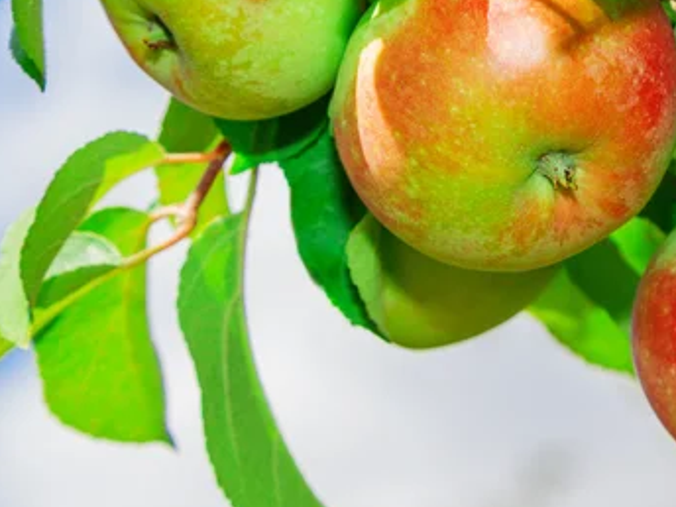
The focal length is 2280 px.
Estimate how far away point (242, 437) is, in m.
0.556
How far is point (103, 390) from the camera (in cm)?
58.3
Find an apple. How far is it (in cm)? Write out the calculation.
Pixel: (509, 103)
Edges: (348, 169), (671, 36)
Apparent size = √((671 − 348)² + (169 − 36)²) = 349 px
Actual size ≈ 6.9 cm
Depth = focal length × actual size ÷ apparent size = 2280 × 6.9 ÷ 349 = 45.1 cm
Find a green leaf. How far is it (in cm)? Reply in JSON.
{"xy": [246, 403], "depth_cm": 55.5}
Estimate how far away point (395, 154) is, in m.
0.451
